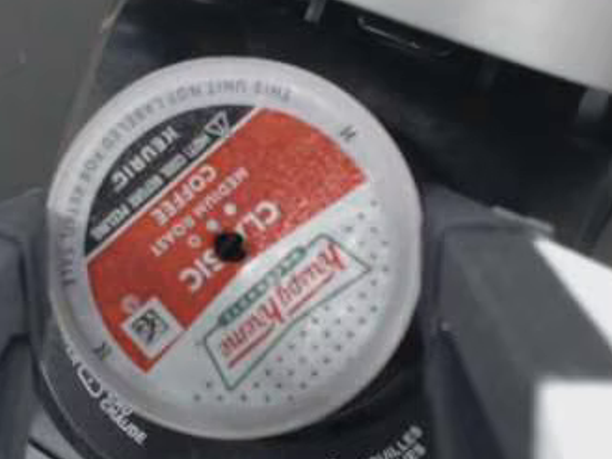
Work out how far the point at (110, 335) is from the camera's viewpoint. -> 12.5 cm
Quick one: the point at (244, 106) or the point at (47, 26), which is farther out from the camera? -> the point at (47, 26)
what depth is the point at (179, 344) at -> 12.4 cm
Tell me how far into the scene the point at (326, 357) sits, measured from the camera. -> 12.3 cm
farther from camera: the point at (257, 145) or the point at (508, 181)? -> the point at (508, 181)
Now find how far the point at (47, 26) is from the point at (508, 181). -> 12.9 cm
